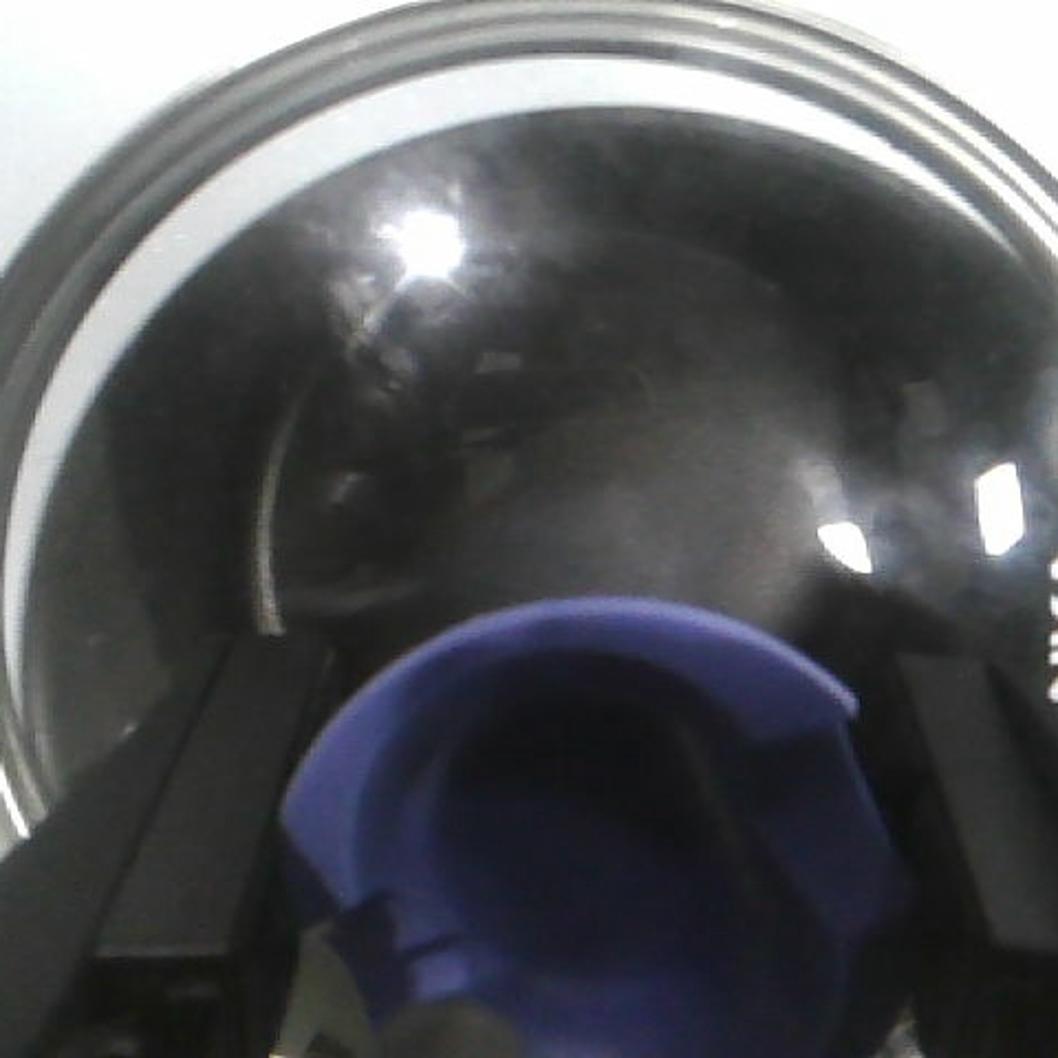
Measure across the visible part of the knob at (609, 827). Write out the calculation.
Real size ≈ 5.0 cm
Edge pixels: (285, 827), (884, 827)
Apparent size = 884 − 285 = 599 px
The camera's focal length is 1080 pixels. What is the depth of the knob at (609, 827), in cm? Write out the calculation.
Depth = focal length × real size / apparent size = 1080 × 5.0 / 599 = 9.0 cm
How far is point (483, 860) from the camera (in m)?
0.095
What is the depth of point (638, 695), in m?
0.097
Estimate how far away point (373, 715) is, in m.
0.091
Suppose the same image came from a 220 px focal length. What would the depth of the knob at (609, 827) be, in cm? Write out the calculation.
Depth = focal length × real size / apparent size = 220 × 5.0 / 599 = 1.8 cm
